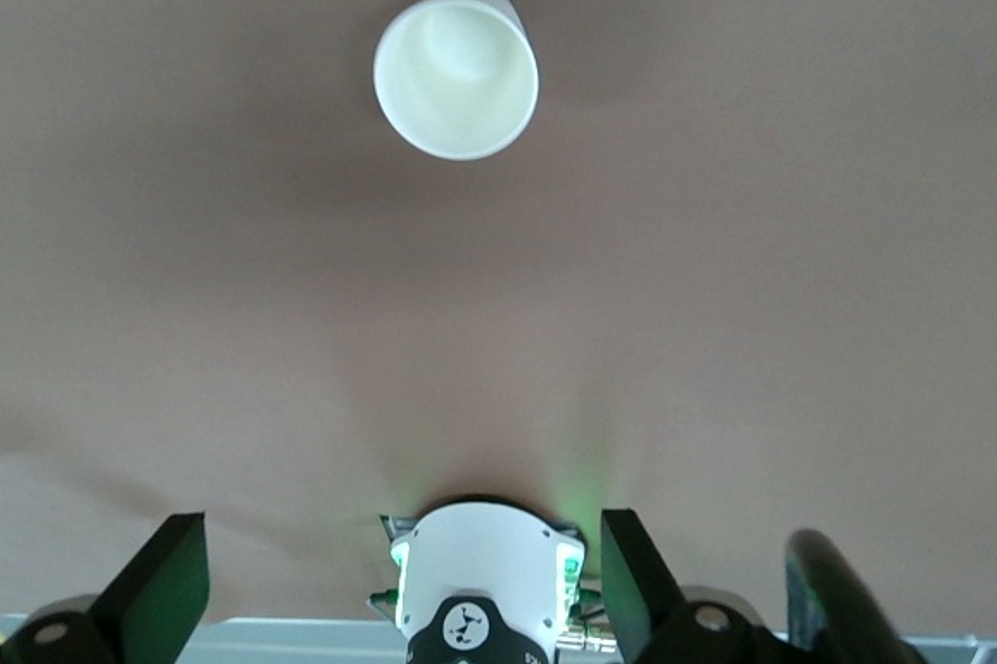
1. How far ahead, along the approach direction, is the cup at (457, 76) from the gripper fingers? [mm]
240
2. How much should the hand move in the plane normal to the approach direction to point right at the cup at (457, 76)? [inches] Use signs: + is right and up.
0.7, 5.8
